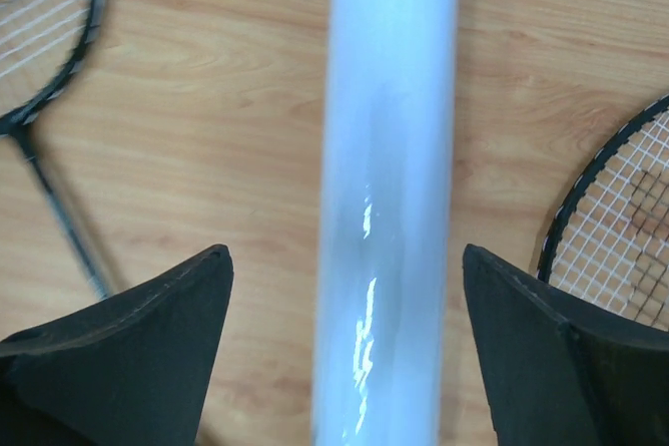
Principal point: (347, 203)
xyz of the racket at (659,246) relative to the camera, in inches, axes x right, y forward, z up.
6.9, 9.4, -1.0

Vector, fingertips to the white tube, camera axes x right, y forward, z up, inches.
1.0, 1.3, 4.1

